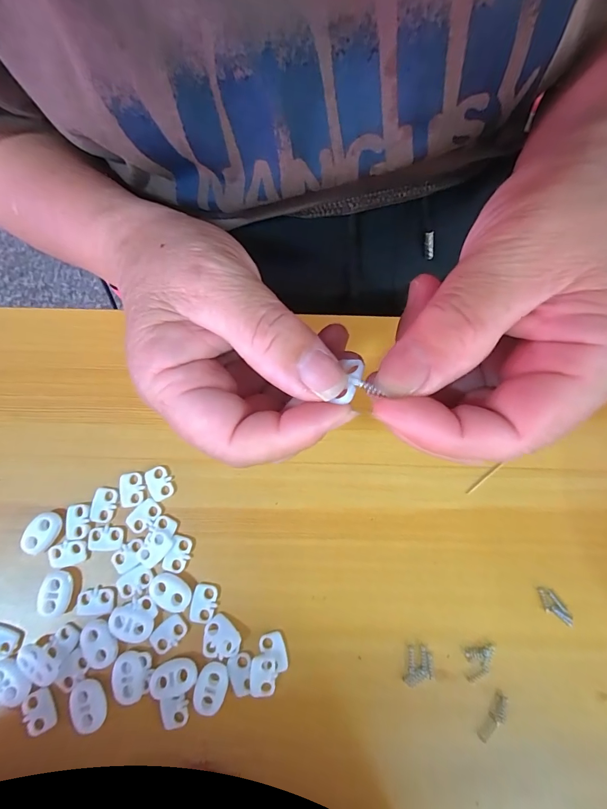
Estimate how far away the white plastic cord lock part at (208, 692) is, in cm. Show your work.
Edges: (219, 662), (202, 715)
True size ≈ 2.8 cm
Size in the image = √((219 − 202)² + (715 − 662)²) = 56 px
Focal length ≈ 370 px
Distance from the camera = focal length × true size / size in the image = 370 × 2.8 / 56 = 18.5 cm
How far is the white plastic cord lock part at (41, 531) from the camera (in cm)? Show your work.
Edges: (56, 512), (26, 554)
True size ≈ 2.7 cm
Size in the image = √((56 − 26)² + (554 − 512)²) = 52 px
Distance from the camera = focal length × true size / size in the image = 370 × 2.7 / 52 = 19.2 cm
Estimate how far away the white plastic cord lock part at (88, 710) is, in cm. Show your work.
Edges: (88, 678), (88, 734)
True size ≈ 2.7 cm
Size in the image = 734 − 678 = 56 px
Distance from the camera = focal length × true size / size in the image = 370 × 2.7 / 56 = 17.8 cm
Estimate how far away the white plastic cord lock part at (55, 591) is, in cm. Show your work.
Edges: (54, 571), (54, 617)
True size ≈ 2.4 cm
Size in the image = 617 − 571 = 46 px
Distance from the camera = focal length × true size / size in the image = 370 × 2.4 / 46 = 19.3 cm
